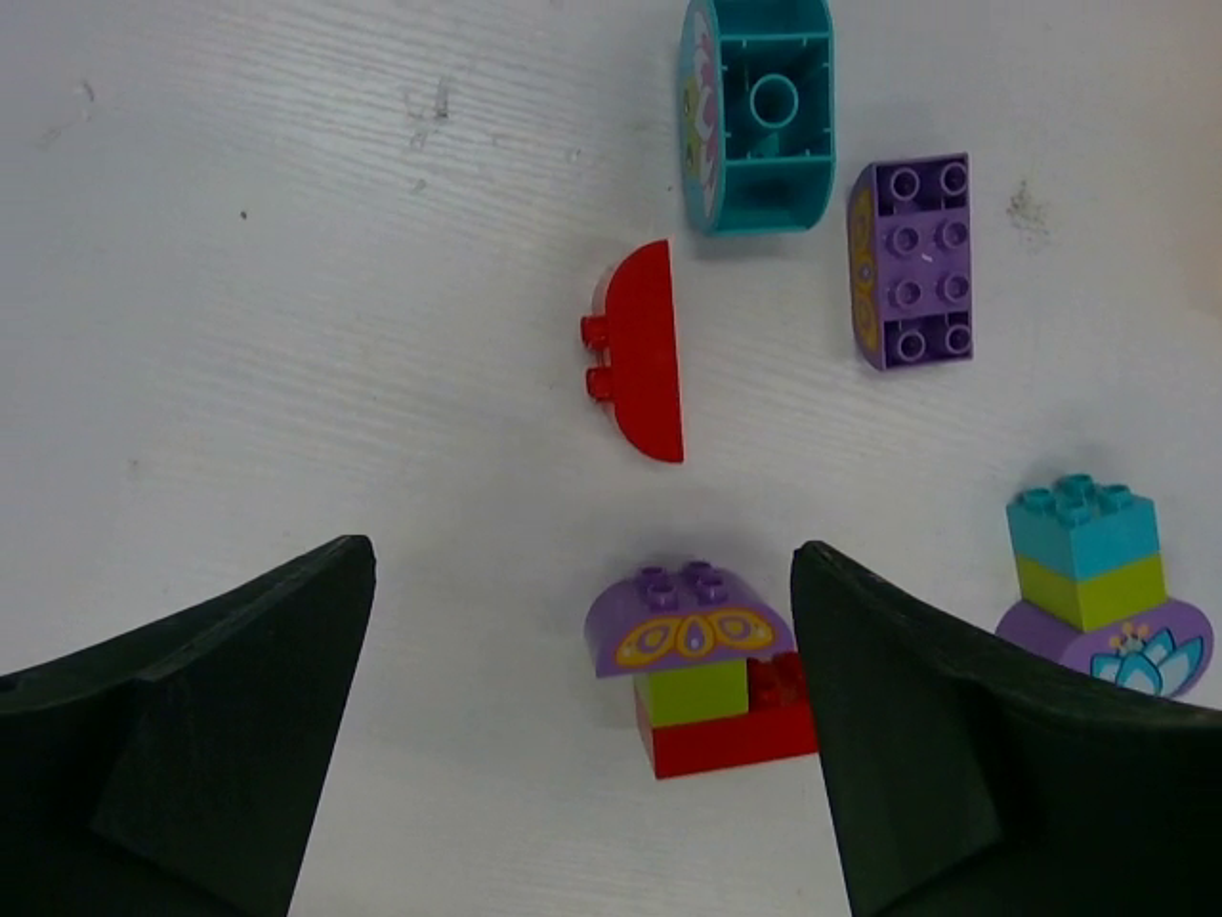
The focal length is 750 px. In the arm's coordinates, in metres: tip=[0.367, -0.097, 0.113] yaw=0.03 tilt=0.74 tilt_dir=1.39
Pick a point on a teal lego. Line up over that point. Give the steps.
Teal lego: pixel (757, 132)
Where the gripper would land: (533, 476)
Gap right in the image ≈ 0.057 m
Gap up in the image ≈ 0.097 m
Image right, in the arm's axes = (cos(yaw), sin(yaw)) = (cos(0.03), sin(0.03)) = (1.000, 0.030)
Image up, in the arm's axes = (-sin(yaw), cos(yaw)) = (-0.030, 1.000)
Move = gap right · image right + gap up · image up = 0.057 · (1.000, 0.030) + 0.097 · (-0.030, 1.000) = (0.054, 0.099) m
New position = tip + move = (0.367, -0.097) + (0.054, 0.099) = (0.421, 0.002) m
Distance to move = √(0.054² + 0.099²) = 0.113 m
Lined up before moving (within 0.02 m)? 0.113 ≥ 0.02, so no
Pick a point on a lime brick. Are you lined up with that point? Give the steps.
Lime brick: pixel (701, 692)
Where the gripper would land: (533, 476)
Gap right in the image ≈ 0.049 m
Gap up in the image ≈ -0.065 m
Image right, in the arm's axes = (cos(yaw), sin(yaw)) = (cos(0.03), sin(0.03)) = (1.000, 0.030)
Image up, in the arm's axes = (-sin(yaw), cos(yaw)) = (-0.030, 1.000)
Move = gap right · image right + gap up · image up = 0.049 · (1.000, 0.030) + (-0.065) · (-0.030, 1.000) = (0.051, -0.064) m
New position = tip + move = (0.367, -0.097) + (0.051, -0.064) = (0.418, -0.161) m
Distance to move = √(0.051² + (-0.064)²) = 0.082 m
Lined up (within 0.02 m)? 0.082 ≥ 0.02, so no
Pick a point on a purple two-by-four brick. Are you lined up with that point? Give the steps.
Purple two-by-four brick: pixel (909, 214)
Where the gripper would land: (533, 476)
Gap right in the image ≈ 0.112 m
Gap up in the image ≈ 0.081 m
Image right, in the arm's axes = (cos(yaw), sin(yaw)) = (cos(0.03), sin(0.03)) = (1.000, 0.030)
Image up, in the arm's axes = (-sin(yaw), cos(yaw)) = (-0.030, 1.000)
Move = gap right · image right + gap up · image up = 0.112 · (1.000, 0.030) + 0.081 · (-0.030, 1.000) = (0.110, 0.084) m
New position = tip + move = (0.367, -0.097) + (0.110, 0.084) = (0.477, -0.013) m
Distance to move = √(0.110² + 0.084²) = 0.138 m
Lined up (within 0.02 m)? 0.138 ≥ 0.02, so no
